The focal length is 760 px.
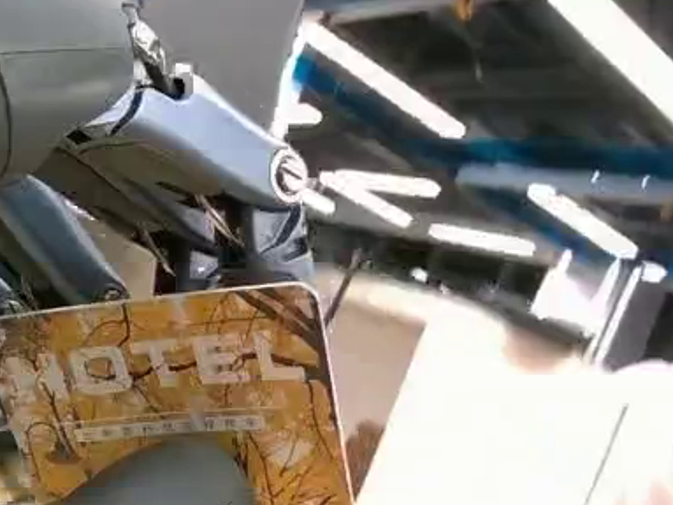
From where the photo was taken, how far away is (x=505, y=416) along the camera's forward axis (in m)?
0.47

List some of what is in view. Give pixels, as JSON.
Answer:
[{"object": "hotel card", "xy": [303, 495]}]

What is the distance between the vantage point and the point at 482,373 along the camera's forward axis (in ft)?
1.49

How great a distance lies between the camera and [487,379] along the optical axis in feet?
1.50

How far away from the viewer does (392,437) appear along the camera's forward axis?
423mm
